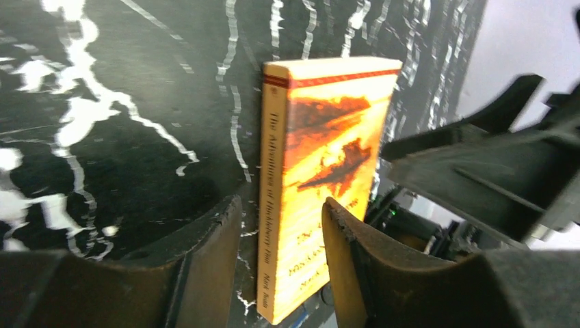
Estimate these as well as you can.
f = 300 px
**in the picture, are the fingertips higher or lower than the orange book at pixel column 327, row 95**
lower

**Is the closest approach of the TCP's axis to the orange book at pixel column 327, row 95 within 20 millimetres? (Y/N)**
N

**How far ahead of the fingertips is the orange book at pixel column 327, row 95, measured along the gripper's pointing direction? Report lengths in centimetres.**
4.6 centimetres

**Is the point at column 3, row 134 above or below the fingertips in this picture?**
above

